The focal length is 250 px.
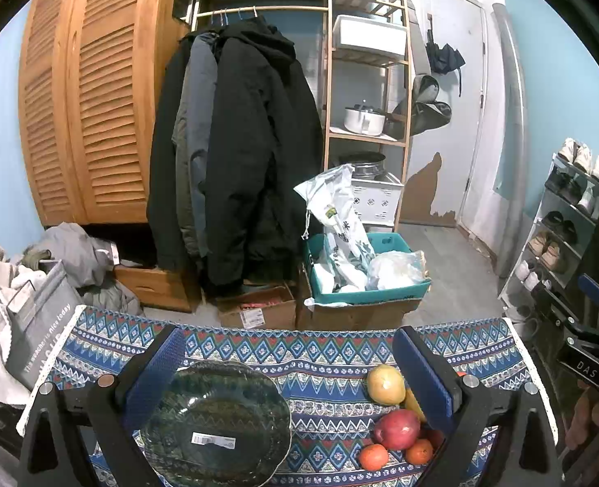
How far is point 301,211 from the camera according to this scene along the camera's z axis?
2.262ft

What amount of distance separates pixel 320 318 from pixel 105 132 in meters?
0.875

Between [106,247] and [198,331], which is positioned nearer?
[198,331]

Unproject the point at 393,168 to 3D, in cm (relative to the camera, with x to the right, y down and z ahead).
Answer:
(44.3, -35.5, 108.7)

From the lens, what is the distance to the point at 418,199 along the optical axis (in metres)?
1.734

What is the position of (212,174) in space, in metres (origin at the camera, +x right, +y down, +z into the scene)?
(-0.206, -0.168, 0.563)

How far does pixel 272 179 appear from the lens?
2.172ft

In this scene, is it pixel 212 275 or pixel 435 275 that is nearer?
pixel 212 275

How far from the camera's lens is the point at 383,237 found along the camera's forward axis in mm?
879

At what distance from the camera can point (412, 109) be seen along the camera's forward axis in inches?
30.50

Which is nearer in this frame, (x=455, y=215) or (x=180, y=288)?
(x=180, y=288)

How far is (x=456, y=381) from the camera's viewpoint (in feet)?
0.212

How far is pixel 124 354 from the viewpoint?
39.7 centimetres

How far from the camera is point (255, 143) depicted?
1.890 feet

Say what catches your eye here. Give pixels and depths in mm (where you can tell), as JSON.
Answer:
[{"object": "teal bin", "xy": [367, 281], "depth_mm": 708}, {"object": "patterned tablecloth", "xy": [314, 355], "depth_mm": 439}, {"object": "wooden shelf", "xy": [368, 138], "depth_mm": 784}, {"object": "grey bag", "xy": [40, 330]}, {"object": "yellow-red mango", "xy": [397, 429], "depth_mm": 272}, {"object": "dark green glass plate", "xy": [216, 429]}]

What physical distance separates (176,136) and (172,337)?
608 millimetres

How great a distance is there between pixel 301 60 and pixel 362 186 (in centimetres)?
61.7

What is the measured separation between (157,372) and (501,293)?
1.633 meters
